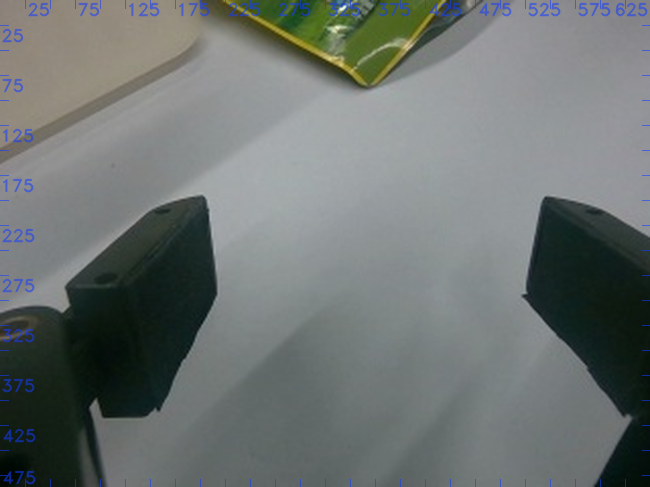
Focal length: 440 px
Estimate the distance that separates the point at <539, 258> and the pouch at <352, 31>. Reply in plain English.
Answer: As the crow flies, the point at <539, 258> to the pouch at <352, 31> is 12.9cm.
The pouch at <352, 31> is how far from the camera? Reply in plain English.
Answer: The pouch at <352, 31> has a depth from the camera of 18.1cm.
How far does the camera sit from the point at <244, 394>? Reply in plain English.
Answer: Along the camera's viewing axis, the point at <244, 394> is 11.5cm out.
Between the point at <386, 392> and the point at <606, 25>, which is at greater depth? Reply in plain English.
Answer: Ranking the point at <386, 392> and the point at <606, 25> by depth, the farther comes out as the point at <606, 25>.
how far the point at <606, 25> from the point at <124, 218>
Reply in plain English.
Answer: The 3D distance between the point at <606, 25> and the point at <124, 218> comes to 23.1cm.
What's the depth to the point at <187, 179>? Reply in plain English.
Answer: From where the picture was taken, the point at <187, 179> is about 15.6cm away.
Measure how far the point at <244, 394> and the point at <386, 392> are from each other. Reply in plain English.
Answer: The point at <244, 394> and the point at <386, 392> are 3.7cm apart.
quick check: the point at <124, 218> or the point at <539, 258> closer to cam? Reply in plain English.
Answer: Between the point at <124, 218> and the point at <539, 258>, the lens is nearest to the point at <539, 258>.
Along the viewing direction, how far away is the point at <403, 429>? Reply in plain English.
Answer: Measured from the camera, the point at <403, 429> is 10.8cm away.
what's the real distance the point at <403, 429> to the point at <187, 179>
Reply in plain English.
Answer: The straight-line distance between the point at <403, 429> and the point at <187, 179> is 10.7cm.
